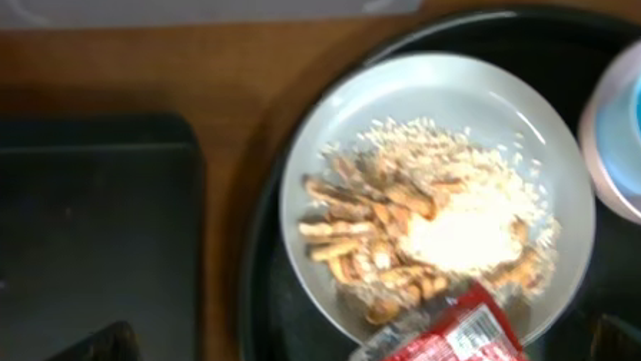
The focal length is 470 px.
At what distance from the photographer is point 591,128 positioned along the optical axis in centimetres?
25.3

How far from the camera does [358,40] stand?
0.32 metres

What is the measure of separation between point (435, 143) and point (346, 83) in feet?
0.22

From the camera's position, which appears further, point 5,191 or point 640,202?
point 5,191

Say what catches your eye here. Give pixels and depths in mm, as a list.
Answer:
- shallow black tray (39, 251): 306 mm
- white plate (541, 162): 285 mm
- red wrapper (447, 360): 233 mm

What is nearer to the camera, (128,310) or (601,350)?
(601,350)

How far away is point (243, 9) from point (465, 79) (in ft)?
0.49

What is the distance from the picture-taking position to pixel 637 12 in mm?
306

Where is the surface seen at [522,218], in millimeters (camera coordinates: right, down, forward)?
(126, 24, 277)

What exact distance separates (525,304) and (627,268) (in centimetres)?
7.2

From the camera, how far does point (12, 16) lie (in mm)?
317

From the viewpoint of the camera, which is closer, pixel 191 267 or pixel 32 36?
pixel 191 267

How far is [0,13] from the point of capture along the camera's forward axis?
312mm

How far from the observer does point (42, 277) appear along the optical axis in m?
0.30

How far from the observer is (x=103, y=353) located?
0.288 feet

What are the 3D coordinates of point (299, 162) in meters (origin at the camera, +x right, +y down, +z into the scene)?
(-0.012, -0.011, 0.289)

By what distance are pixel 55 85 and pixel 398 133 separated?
0.23 metres

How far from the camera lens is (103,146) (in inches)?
12.41
